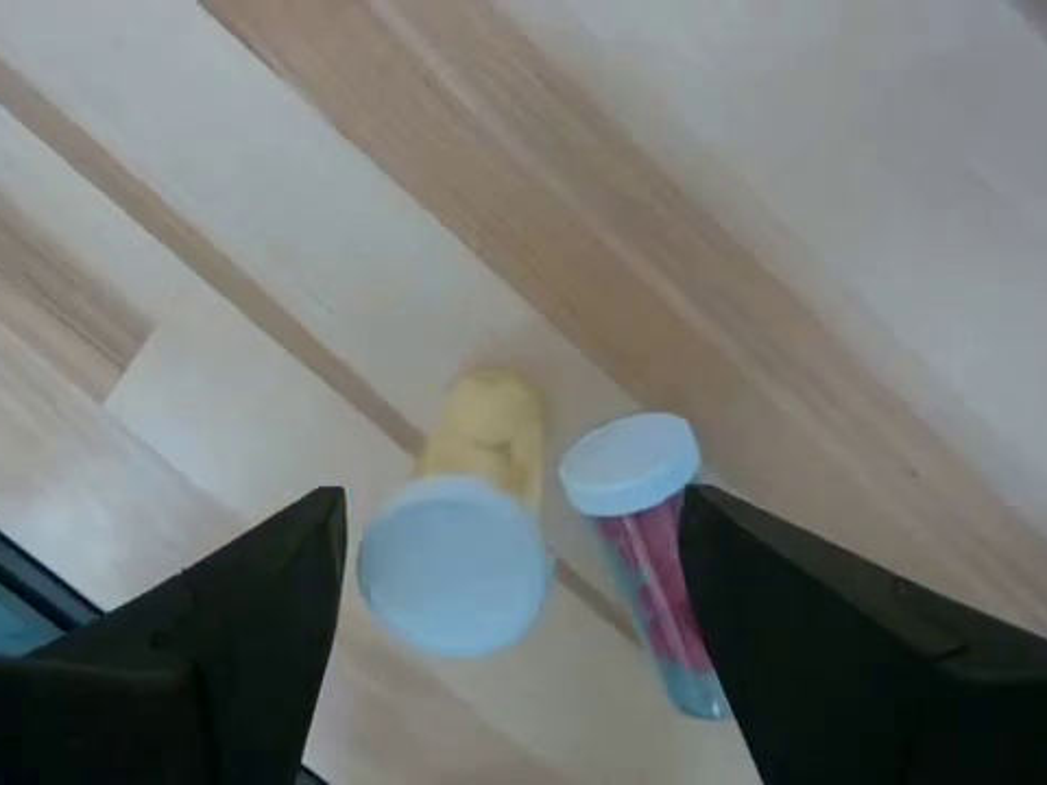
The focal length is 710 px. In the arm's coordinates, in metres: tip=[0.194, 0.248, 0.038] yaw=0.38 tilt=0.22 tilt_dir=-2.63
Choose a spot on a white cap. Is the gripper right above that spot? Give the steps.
White cap: at (631, 465)
Where the gripper would land: (520, 515)
Error right in the picture ~ 0.017 m
Error up in the picture ~ -0.003 m
Picture right, in the arm's axes = (cos(yaw), sin(yaw)) = (cos(0.38), sin(0.38)) = (0.929, 0.371)
Picture up, in the arm's axes = (-sin(yaw), cos(yaw)) = (-0.371, 0.929)
Move = error right * picture right + error up * picture up = 0.017 * (0.929, 0.371) + (-0.003) * (-0.371, 0.929) = (0.017, 0.004) m
New position = tip + move = (0.194, 0.248) + (0.017, 0.004) = (0.211, 0.252) m
Distance to move = sqrt(0.017**2 + 0.004**2) = 0.017 m
Lined up (within 0.02 m)? 0.017 < 0.02, so yes
